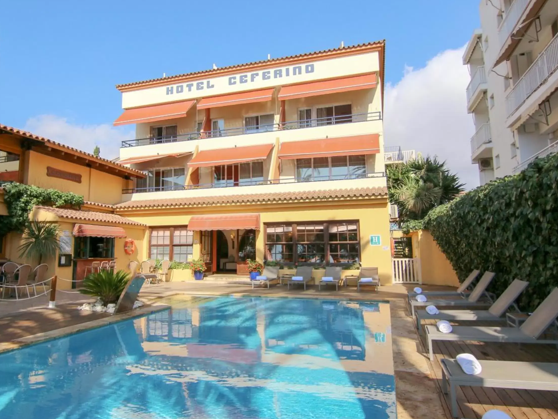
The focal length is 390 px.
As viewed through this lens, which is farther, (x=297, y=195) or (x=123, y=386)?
(x=297, y=195)

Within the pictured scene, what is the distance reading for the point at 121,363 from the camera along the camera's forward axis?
24.4 ft

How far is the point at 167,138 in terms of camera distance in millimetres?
26424

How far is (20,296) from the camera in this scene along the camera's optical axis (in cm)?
1451

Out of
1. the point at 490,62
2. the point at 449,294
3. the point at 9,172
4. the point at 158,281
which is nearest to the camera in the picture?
the point at 449,294

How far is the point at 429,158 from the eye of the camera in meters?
28.6

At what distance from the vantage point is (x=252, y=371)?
7.04 m

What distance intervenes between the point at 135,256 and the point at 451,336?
20007mm

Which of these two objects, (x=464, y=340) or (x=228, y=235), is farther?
(x=228, y=235)

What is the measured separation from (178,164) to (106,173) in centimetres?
463

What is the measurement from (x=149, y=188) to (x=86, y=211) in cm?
588

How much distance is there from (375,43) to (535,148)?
10.6 meters

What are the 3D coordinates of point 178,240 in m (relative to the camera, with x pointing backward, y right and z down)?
(-23.24, -6.12, 1.88)

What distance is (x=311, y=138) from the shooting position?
23.0 m

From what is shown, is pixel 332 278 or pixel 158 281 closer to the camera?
pixel 332 278

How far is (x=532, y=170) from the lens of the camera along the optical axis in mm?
6719

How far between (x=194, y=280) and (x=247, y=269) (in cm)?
317

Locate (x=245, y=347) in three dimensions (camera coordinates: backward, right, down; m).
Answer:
(-8.76, -0.78, 3.07)

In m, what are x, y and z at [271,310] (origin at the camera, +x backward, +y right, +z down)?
(-13.47, -0.29, 3.45)

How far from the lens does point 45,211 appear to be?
16.6 meters

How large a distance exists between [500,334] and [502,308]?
5.06ft

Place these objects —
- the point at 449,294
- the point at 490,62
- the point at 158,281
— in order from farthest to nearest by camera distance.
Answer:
the point at 490,62 > the point at 158,281 > the point at 449,294

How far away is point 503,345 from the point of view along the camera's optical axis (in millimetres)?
7800
